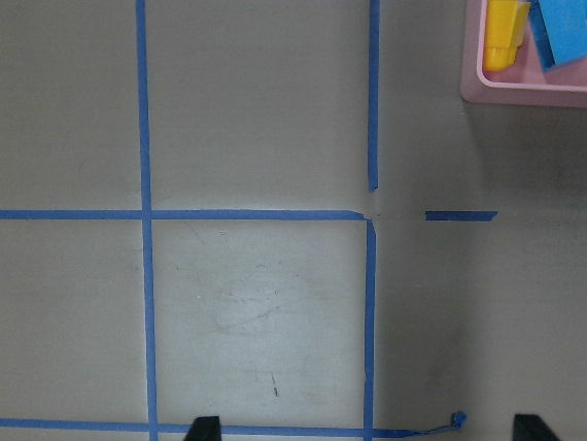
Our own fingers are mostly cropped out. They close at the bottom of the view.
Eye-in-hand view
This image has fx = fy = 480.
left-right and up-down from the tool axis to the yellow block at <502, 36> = 5 in to the right / 9 in up
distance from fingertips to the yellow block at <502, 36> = 15 in
